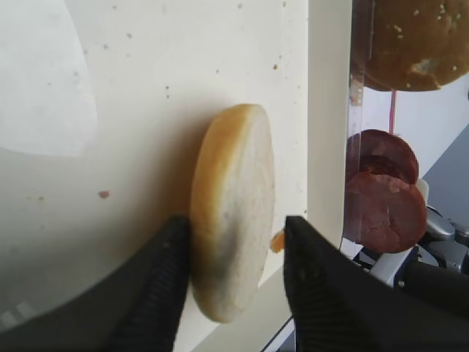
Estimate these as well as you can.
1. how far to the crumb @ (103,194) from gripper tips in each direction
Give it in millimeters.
It needs 48 mm to the left, 11 mm up and 14 mm forward.
